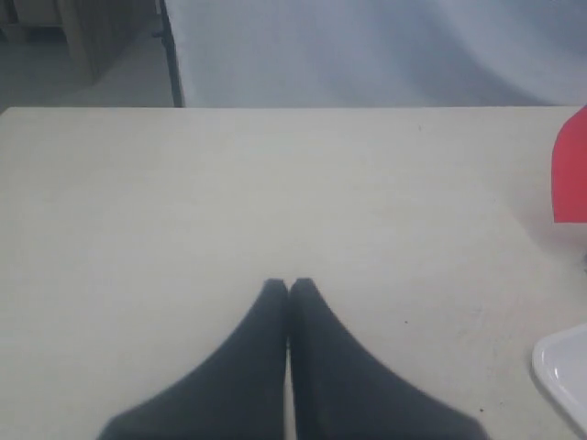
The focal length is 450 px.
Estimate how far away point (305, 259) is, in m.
0.396
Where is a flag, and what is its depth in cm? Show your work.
Location: (574, 180)
Endpoints: (569, 119), (569, 222)
Apparent size = 222 − 119 = 103 px
True size ≈ 8.6 cm
Depth = focal length × true size / apparent size = 450 × 8.6 / 103 = 37.6 cm
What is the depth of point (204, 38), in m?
0.832
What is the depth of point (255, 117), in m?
0.632
